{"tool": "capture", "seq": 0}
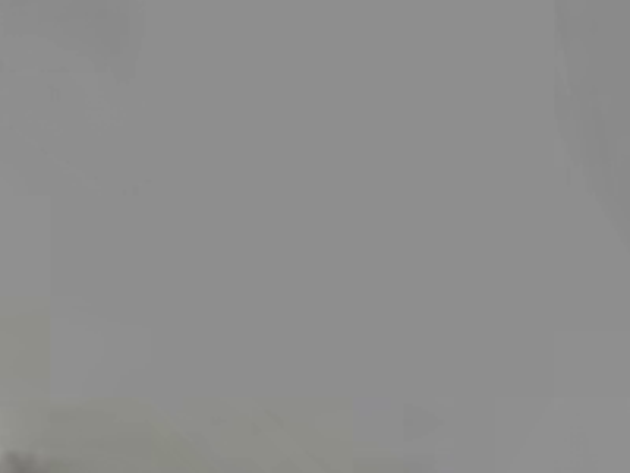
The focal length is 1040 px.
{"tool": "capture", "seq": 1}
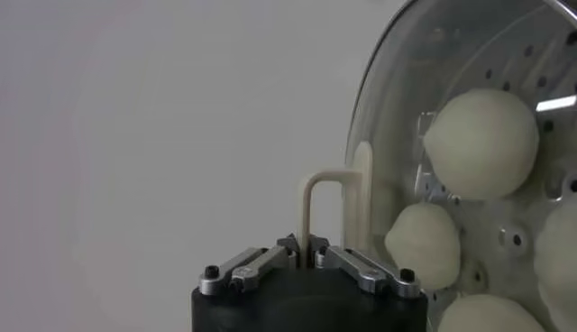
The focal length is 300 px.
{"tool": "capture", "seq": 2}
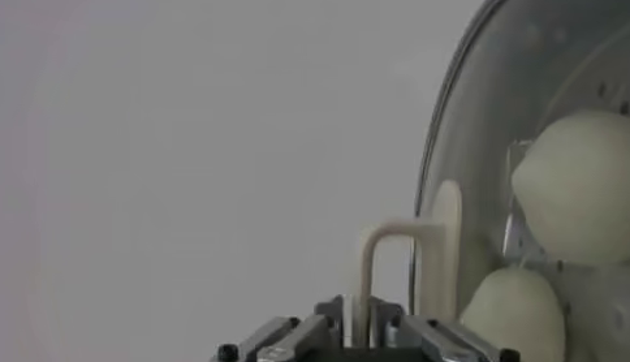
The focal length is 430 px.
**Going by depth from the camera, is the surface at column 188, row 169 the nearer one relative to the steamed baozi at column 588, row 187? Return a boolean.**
False

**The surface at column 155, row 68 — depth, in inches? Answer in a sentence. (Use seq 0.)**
Along the camera's viewing axis, the surface at column 155, row 68 is 24.4 inches out.

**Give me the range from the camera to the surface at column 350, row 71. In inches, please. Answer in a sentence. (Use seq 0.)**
The camera is separated from the surface at column 350, row 71 by 24.0 inches.

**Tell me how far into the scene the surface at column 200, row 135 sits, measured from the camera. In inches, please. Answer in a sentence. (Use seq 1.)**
Measured from the camera, the surface at column 200, row 135 is 19.6 inches away.

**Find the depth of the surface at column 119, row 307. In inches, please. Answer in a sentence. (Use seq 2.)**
The surface at column 119, row 307 sits 20.2 inches from the camera.

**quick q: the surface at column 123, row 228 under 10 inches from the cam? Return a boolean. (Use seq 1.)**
False

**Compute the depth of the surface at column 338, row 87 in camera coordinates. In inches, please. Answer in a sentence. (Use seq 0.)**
From the lens, the surface at column 338, row 87 is about 24.1 inches away.

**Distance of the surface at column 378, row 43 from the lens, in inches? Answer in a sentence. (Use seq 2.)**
The range from the camera to the surface at column 378, row 43 is 19.9 inches.

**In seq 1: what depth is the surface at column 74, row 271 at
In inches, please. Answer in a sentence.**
Along the camera's viewing axis, the surface at column 74, row 271 is 19.9 inches out.

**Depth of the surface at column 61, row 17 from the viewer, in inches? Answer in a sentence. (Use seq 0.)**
The range from the camera to the surface at column 61, row 17 is 24.4 inches.

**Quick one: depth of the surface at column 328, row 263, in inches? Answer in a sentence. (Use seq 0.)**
The distance from the camera to the surface at column 328, row 263 is 24.6 inches.

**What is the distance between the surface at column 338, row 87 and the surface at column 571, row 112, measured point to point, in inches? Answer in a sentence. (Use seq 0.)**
The real-world distance between the surface at column 338, row 87 and the surface at column 571, row 112 is approximately 5.0 inches.

